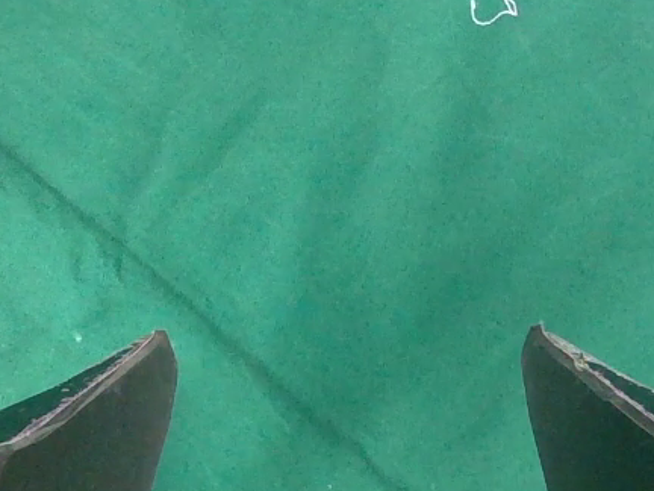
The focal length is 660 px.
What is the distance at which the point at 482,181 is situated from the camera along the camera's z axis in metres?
0.25

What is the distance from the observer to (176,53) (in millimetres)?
228

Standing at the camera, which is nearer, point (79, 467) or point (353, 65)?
point (79, 467)

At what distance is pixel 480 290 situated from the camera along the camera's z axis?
9.81 inches

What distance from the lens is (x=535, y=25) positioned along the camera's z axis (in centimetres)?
24.8

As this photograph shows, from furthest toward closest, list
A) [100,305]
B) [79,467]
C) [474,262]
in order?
[474,262] > [100,305] > [79,467]

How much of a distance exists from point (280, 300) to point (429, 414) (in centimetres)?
7.3

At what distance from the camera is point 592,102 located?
253 millimetres

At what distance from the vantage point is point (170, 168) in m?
0.23

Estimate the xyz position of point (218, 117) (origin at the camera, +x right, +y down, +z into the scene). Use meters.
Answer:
(-0.037, -0.044, 0.231)

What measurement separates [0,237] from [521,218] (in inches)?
7.32

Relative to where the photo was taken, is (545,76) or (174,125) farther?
(545,76)

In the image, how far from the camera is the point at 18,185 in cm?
22.2

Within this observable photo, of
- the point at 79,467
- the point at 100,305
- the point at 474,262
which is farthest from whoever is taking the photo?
the point at 474,262

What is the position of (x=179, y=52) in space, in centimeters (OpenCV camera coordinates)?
(-5.0, -6.6, 22.8)

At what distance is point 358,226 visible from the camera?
0.24 m

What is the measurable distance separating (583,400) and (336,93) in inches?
6.20

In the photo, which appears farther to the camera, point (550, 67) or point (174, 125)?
point (550, 67)

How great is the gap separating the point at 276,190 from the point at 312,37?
55 mm

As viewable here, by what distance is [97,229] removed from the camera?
0.23 metres

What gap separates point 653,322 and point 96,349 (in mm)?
216

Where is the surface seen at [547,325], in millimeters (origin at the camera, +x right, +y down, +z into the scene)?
(87, 31, 254)

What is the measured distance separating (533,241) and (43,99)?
7.20 inches
